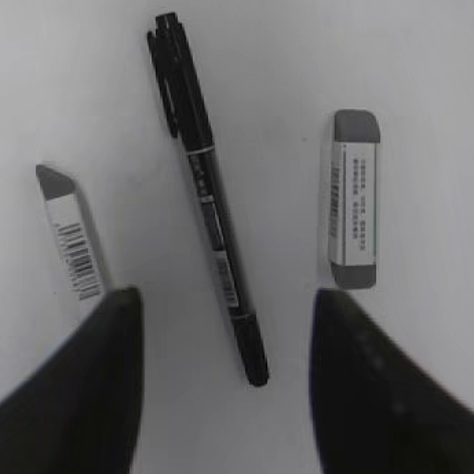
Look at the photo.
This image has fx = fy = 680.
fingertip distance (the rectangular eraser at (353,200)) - 5.5 inches
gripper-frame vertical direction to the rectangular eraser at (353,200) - down
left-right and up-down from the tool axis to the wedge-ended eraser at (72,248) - left: 2.0 inches; down: 1.4 inches
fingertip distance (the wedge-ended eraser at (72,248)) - 4.7 inches
